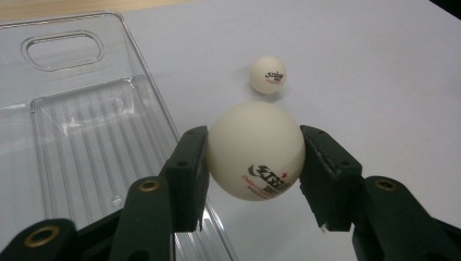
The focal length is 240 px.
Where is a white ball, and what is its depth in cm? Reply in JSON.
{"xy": [254, 145], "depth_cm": 6.7}
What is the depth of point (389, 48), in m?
0.355
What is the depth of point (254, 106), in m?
0.076
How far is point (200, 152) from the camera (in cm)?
8.3
